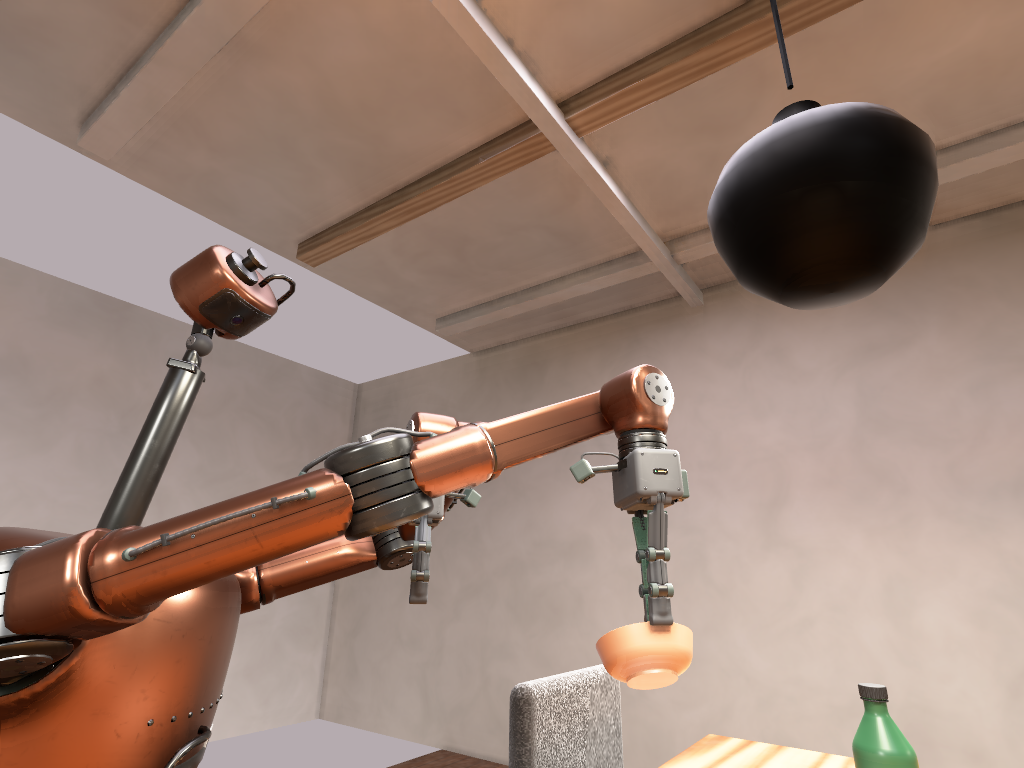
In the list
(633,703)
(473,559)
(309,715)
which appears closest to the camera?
(633,703)

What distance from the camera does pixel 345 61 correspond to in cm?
212.0

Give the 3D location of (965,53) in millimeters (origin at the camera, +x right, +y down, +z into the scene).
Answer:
(1686, -1228, 2044)

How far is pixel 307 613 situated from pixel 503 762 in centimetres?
211.8

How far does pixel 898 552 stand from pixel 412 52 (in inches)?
123.70

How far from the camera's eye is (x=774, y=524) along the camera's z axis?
305.0cm

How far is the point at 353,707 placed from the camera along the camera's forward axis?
14.614ft

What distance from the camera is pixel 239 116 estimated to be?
2.383 meters

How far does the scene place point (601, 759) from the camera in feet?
4.142

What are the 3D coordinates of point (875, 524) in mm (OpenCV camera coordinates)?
(1840, 711, 2783)

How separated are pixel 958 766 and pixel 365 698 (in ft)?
12.499

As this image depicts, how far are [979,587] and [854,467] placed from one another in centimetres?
70.6

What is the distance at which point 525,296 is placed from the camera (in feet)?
12.229

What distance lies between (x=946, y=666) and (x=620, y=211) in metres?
2.566

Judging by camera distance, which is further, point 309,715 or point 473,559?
point 309,715

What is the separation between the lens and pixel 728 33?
1.886 metres

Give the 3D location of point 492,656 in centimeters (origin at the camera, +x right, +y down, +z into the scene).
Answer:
(-13.6, 190.6, 384.5)

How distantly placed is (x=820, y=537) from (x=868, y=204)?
7.851ft

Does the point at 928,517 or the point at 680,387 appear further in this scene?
the point at 680,387

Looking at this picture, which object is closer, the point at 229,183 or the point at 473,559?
the point at 229,183

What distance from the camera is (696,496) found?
3341 mm

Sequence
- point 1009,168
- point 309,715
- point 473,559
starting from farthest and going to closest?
1. point 309,715
2. point 473,559
3. point 1009,168

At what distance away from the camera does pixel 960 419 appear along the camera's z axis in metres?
2.704
